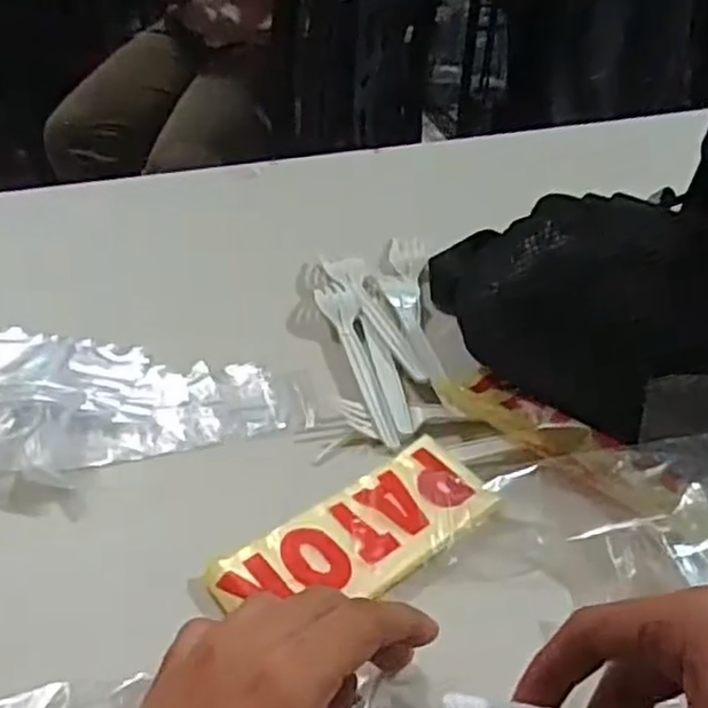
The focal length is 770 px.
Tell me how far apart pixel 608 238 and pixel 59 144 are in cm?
108.3

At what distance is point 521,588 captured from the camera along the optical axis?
0.330 m

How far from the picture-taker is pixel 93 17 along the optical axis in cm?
156.0

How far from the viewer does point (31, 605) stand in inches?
12.48

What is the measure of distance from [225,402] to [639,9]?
1046mm

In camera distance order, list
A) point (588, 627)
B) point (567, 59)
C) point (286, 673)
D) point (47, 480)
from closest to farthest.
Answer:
point (286, 673)
point (588, 627)
point (47, 480)
point (567, 59)

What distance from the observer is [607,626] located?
0.791ft

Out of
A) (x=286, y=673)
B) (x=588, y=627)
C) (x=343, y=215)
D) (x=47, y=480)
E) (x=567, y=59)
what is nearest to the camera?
(x=286, y=673)

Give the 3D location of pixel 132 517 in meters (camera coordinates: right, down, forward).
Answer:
(-0.102, 0.075, 0.354)

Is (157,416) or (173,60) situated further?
(173,60)

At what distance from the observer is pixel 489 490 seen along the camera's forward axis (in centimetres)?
35.7

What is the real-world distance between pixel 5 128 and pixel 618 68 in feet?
3.949

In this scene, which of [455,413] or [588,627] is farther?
[455,413]

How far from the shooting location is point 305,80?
112.3cm

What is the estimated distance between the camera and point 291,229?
67.7cm

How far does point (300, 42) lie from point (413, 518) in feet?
3.016

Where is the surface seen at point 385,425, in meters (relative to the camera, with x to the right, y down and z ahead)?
(0.016, 0.037, 0.400)

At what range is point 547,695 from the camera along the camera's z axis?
0.262 metres

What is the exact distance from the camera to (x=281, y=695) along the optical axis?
216 millimetres

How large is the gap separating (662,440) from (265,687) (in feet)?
0.722

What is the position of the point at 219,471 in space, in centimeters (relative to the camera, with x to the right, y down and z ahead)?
(-6.7, 5.8, 37.9)

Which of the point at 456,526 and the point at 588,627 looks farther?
the point at 456,526

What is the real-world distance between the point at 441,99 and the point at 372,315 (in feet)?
4.330
